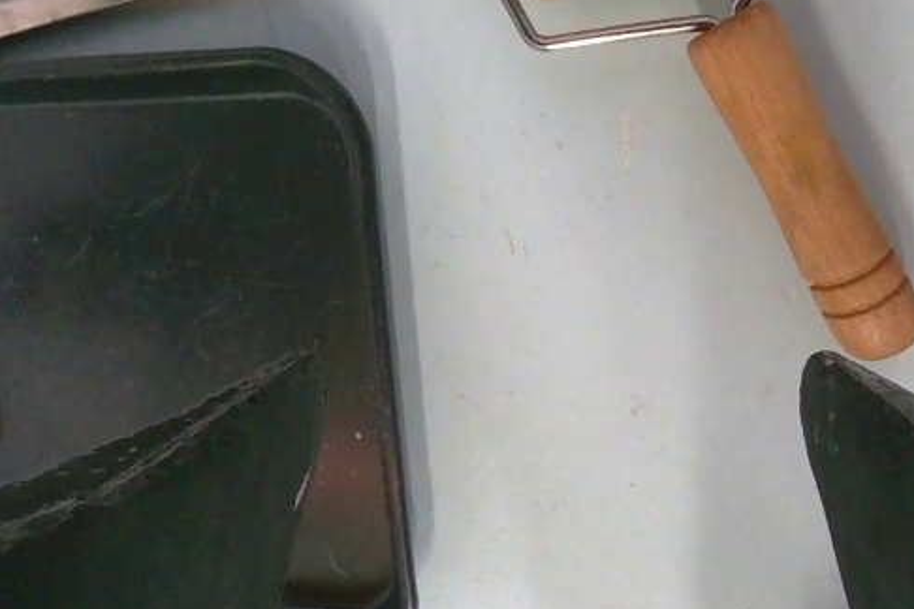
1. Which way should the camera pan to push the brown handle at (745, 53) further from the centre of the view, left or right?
left
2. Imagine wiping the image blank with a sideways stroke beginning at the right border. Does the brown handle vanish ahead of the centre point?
yes
